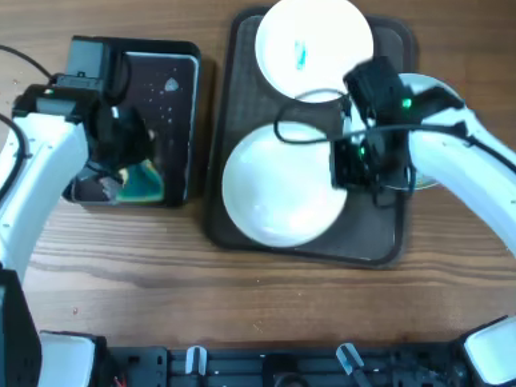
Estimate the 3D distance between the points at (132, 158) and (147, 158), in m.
0.025
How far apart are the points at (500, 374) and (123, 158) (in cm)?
49.2
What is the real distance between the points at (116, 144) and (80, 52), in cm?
11.8
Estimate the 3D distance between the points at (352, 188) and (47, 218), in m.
0.393
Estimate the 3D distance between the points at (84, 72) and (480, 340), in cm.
51.2
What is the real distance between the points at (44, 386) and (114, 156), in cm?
27.1
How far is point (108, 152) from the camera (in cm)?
71.0
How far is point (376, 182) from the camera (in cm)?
76.7
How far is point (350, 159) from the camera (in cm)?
78.0
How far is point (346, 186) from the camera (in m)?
0.769
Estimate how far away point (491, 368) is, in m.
0.646
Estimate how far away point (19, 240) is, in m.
0.466
